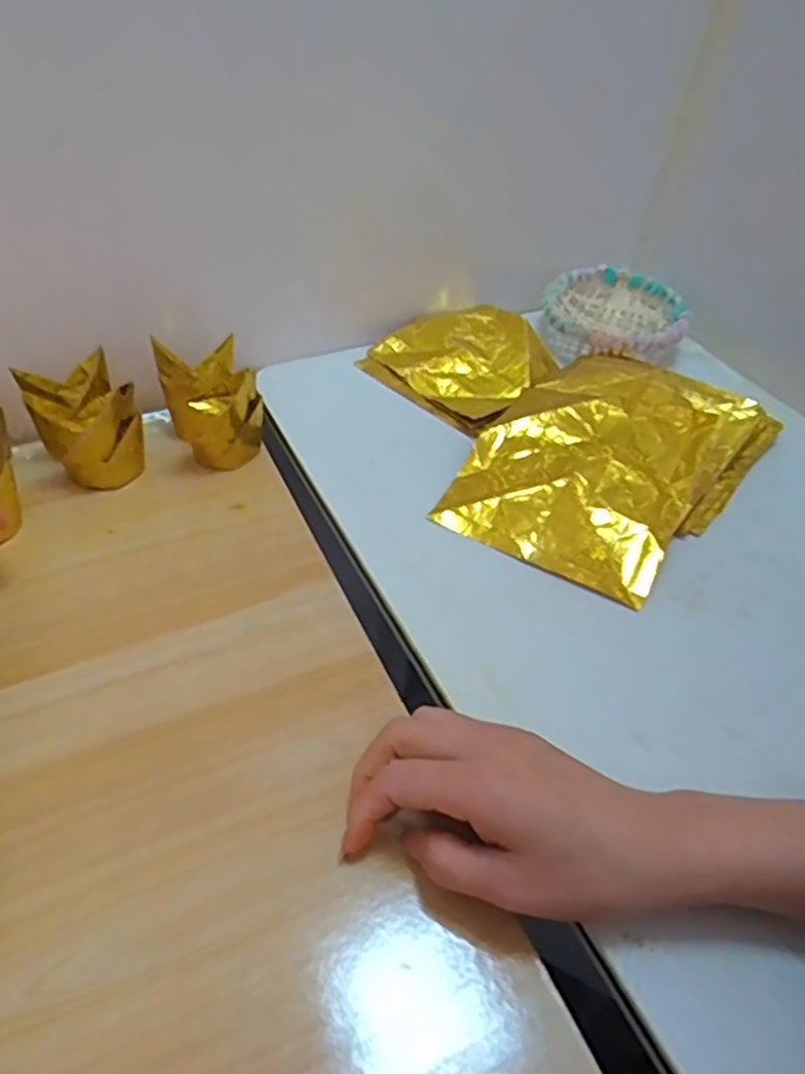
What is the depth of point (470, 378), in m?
0.553
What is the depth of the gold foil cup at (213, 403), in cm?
49.1
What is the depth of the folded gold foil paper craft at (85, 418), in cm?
46.9
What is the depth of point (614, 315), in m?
0.606
